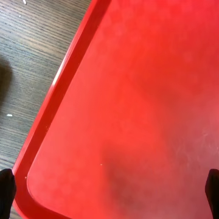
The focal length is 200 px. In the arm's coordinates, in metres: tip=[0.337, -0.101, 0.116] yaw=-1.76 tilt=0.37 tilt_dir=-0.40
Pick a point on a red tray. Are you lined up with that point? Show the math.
Red tray: at (172, 91)
Where the gripper would land: (102, 129)
Offset right in the picture ~ 0.079 m
Offset up in the picture ~ 0.043 m
Picture right, in the arm's axes = (cos(yaw), sin(yaw)) = (cos(-1.76), sin(-1.76)) = (-0.188, -0.982)
Picture up, in the arm's axes = (-sin(yaw), cos(yaw)) = (0.982, -0.188)
Move = offset right * picture right + offset up * picture up = 0.079 * (-0.188, -0.982) + 0.043 * (0.982, -0.188) = (0.027, -0.086) m
Target = tip + move = (0.337, -0.101) + (0.027, -0.086) = (0.364, -0.187) m
Length of the move = sqrt(0.027**2 + (-0.086)**2) = 0.090 m
Lined up (within 0.02 m)? 0.090 >= 0.02, so no
